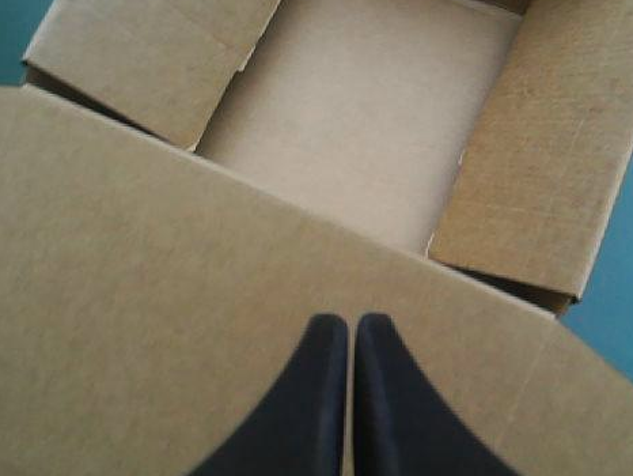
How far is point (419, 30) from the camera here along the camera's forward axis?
436mm

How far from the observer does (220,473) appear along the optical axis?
74 mm

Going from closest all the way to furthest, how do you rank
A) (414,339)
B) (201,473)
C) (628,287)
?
(201,473) → (414,339) → (628,287)

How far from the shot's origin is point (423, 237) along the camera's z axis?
0.40 metres

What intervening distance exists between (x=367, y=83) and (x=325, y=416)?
0.36 meters

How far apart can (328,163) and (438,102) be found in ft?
0.27

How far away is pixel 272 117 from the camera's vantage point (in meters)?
0.43

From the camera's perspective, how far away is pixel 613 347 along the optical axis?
393mm

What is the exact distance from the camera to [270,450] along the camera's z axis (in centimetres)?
7.9

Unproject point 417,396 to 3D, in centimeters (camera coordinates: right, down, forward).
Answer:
(1.4, 2.1, 9.1)

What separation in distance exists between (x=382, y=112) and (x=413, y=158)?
3.7 centimetres

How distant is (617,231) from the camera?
0.41 meters

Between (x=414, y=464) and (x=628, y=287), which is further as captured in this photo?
(x=628, y=287)

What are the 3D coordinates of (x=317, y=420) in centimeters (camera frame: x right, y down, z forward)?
(0.0, 2.3, 8.5)

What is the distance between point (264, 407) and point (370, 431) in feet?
0.05

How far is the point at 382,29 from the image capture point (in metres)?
0.44

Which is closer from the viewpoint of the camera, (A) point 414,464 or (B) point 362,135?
(A) point 414,464

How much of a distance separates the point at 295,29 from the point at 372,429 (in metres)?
0.39

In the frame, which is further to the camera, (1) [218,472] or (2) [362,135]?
(2) [362,135]

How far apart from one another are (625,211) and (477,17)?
157 mm

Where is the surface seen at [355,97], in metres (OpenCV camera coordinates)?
(0.025, -0.091, 0.428)

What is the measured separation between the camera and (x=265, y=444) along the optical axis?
80 mm

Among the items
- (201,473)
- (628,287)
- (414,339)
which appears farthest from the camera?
(628,287)
